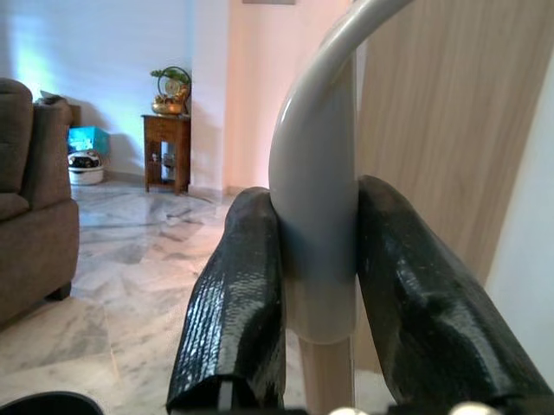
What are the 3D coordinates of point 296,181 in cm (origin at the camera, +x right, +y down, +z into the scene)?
(0.4, -0.5, 7.6)

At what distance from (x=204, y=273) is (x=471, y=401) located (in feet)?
0.20

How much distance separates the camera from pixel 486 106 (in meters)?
0.90

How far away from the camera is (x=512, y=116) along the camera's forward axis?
884 millimetres

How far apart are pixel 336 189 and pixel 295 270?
0.02 m

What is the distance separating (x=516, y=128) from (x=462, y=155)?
13.6 centimetres

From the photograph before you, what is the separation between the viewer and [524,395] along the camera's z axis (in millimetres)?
67

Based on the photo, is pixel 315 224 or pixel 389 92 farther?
pixel 389 92

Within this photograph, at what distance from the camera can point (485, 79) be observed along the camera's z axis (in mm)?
889

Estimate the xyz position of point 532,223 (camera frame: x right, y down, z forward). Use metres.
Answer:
(0.603, 0.049, 0.825)

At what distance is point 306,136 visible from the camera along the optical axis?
0.07m

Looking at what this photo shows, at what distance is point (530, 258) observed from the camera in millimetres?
816

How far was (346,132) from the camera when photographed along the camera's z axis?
75mm

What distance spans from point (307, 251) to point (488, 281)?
1105 mm

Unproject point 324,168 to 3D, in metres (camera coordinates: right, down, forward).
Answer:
(0.010, -0.007, 0.075)

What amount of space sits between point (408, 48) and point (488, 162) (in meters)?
0.37

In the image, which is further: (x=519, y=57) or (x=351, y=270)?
(x=519, y=57)

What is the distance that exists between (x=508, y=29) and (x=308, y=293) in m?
1.06

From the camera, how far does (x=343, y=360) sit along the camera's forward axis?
10.5cm

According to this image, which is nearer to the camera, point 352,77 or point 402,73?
point 352,77

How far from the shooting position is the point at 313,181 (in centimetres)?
7.6
